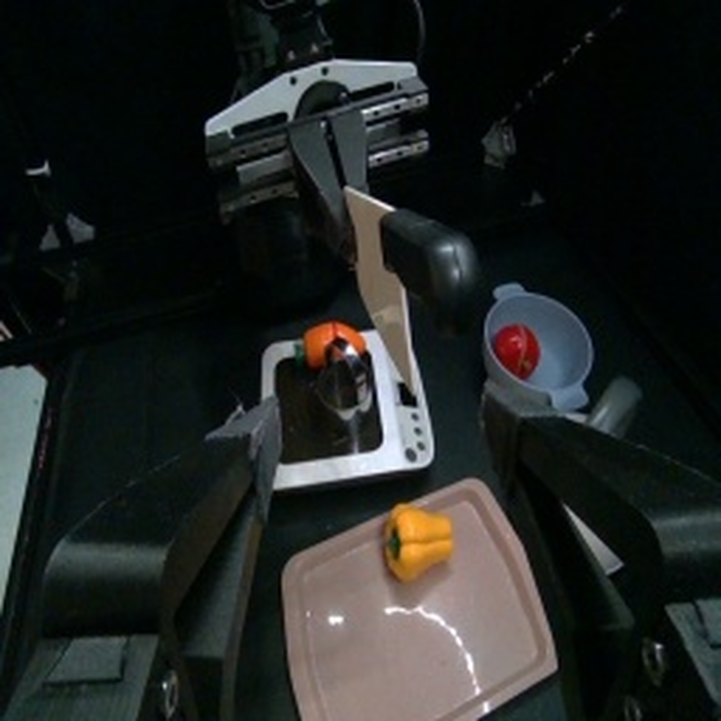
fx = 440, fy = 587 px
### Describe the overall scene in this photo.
Two robot grippers are at work over a dark surface, with one reaching in from the far side and holding a flat, pale tool with a black handle. Below are some colourful toy-like vegetables, a pinkish tray, a bowl and a white device with a dark top and buttons.

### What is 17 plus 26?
43

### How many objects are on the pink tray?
One

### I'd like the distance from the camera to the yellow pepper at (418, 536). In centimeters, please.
38.9 centimetres

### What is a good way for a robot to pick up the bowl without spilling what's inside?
Grip it by a handle or the rim and keep it level

